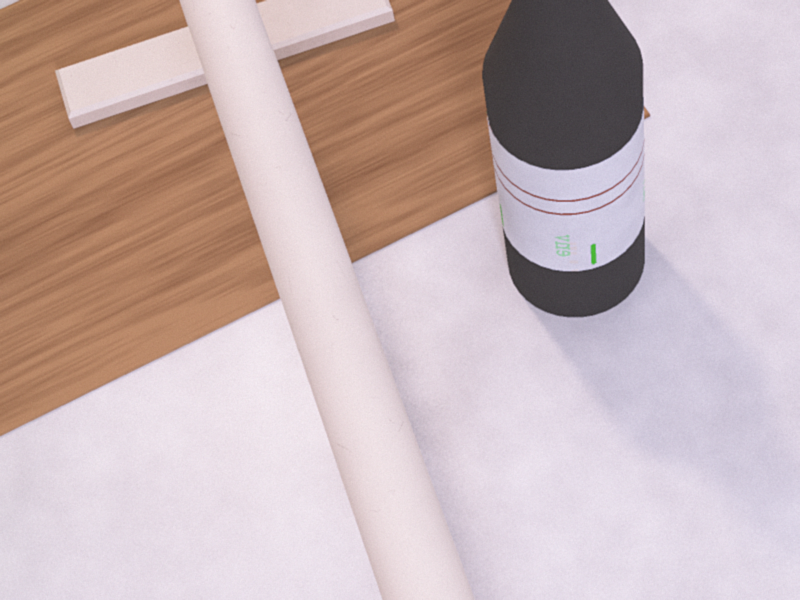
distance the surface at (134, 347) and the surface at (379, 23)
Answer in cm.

approximately 19.7 cm

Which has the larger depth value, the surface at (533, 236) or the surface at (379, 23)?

the surface at (379, 23)

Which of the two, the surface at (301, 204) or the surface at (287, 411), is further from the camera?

the surface at (287, 411)

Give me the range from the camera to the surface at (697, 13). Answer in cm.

approximately 86.3 cm

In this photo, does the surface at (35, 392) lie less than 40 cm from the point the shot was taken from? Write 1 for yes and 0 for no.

0

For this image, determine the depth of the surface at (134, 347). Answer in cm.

approximately 80.8 cm

